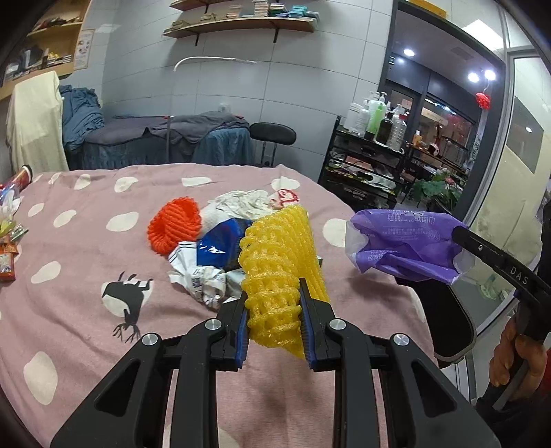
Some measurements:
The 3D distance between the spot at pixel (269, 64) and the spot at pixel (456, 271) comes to 60.1 in.
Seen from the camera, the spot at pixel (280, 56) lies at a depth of 41.7 in.
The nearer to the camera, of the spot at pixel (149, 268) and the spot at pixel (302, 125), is the spot at pixel (149, 268).
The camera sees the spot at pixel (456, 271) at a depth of 6.1 in.
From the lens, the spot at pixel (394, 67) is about 107.2 in away.
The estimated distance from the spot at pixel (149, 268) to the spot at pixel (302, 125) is 52.6 in.
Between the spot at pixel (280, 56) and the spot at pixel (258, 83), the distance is 9.9 in.
